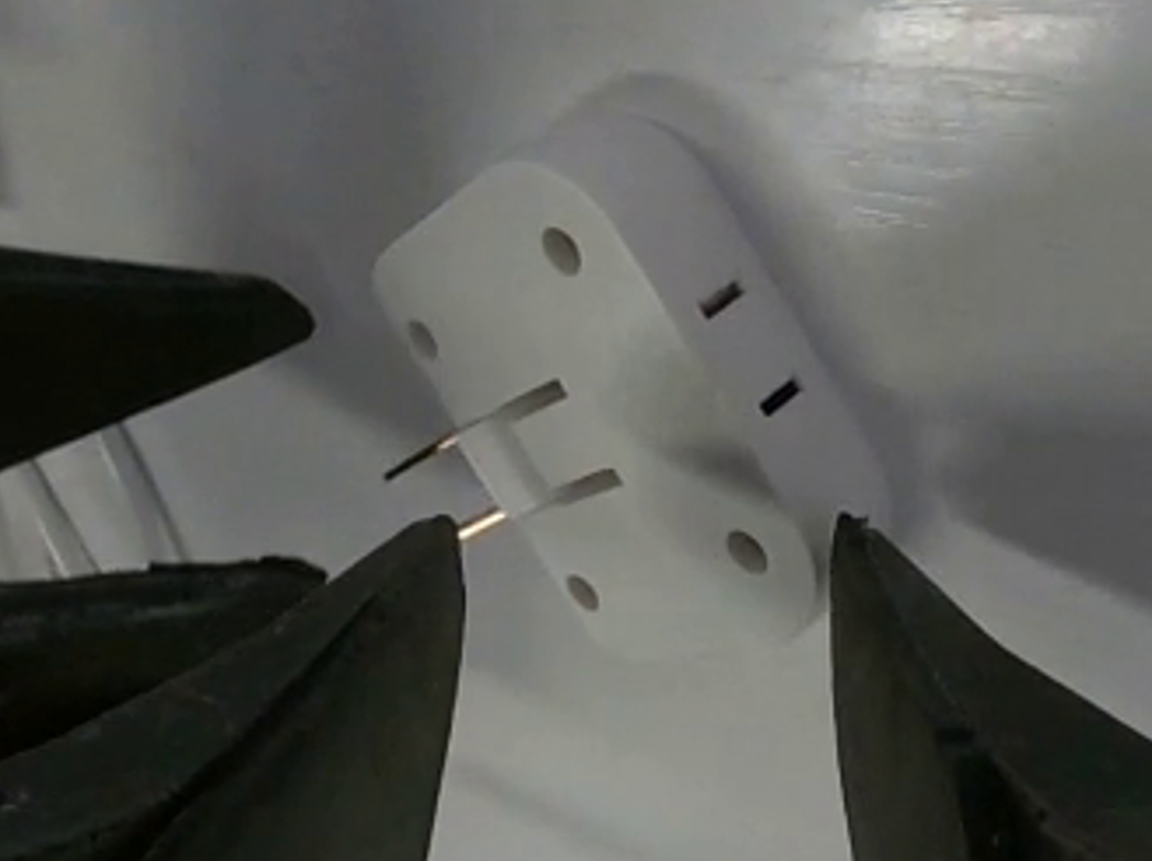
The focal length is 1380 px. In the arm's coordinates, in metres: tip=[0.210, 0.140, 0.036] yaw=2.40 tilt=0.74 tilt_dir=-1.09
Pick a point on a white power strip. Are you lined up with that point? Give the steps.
White power strip: pixel (628, 372)
Going straight down, the gripper lands at: (713, 495)
Offset right in the picture ~ -0.012 m
Offset up in the picture ~ 0.012 m
Picture right, in the arm's axes = (cos(yaw), sin(yaw)) = (cos(2.40), sin(2.40)) = (-0.737, 0.675)
Picture up, in the arm's axes = (-sin(yaw), cos(yaw)) = (-0.675, -0.737)
Move = offset right * picture right + offset up * picture up = -0.012 * (-0.737, 0.675) + 0.012 * (-0.675, -0.737) = (0.001, -0.017) m
Goal = tip + move = (0.210, 0.140) + (0.001, -0.017) = (0.211, 0.123) m
Length of the move = sqrt(0.001**2 + (-0.017)**2) = 0.017 m
Lined up (within 0.02 m)? 0.017 < 0.02, so yes
